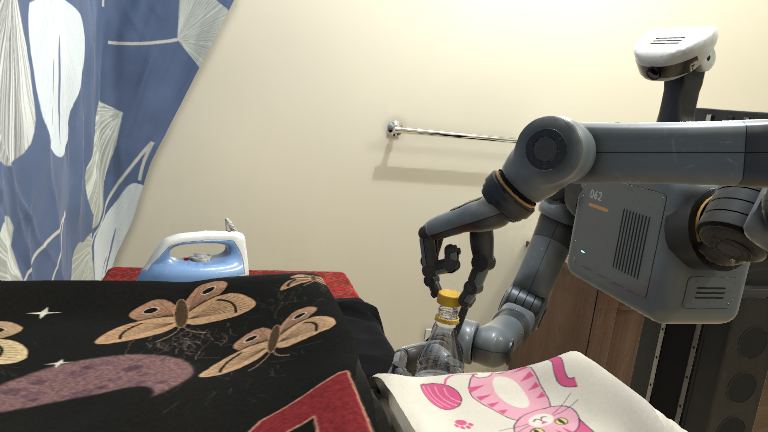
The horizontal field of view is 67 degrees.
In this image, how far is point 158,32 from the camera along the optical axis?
1490 millimetres

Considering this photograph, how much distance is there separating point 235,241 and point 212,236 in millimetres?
56

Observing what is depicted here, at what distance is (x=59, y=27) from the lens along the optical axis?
41.57 inches

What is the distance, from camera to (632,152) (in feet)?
2.073

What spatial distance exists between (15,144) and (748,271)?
120.6 cm

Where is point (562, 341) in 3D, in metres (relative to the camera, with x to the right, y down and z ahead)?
(0.521, 0.366, 1.703)

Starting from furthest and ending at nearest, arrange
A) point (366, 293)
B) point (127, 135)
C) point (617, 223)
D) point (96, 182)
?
point (366, 293) → point (127, 135) → point (96, 182) → point (617, 223)

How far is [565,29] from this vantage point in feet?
5.853

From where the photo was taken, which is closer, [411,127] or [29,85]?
[29,85]

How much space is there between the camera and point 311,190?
1697 millimetres

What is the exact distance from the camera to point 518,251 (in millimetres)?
1918

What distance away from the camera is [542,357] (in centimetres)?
180.3

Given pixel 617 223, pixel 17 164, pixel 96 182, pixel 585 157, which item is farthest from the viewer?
pixel 96 182

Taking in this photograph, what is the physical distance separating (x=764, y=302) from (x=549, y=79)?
0.991 metres

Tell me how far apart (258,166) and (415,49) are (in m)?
0.561

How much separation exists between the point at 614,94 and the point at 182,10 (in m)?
1.321

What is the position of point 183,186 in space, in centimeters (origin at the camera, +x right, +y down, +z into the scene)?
(-55.1, -8.1, 160.4)

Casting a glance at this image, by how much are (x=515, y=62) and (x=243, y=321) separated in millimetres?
1529

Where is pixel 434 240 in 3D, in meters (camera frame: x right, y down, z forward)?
(0.061, 0.030, 0.703)

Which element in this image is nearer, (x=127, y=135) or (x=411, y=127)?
(x=127, y=135)

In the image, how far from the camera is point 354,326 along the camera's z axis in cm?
118.4

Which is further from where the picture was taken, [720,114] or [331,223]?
[331,223]

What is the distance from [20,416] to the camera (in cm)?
30.1
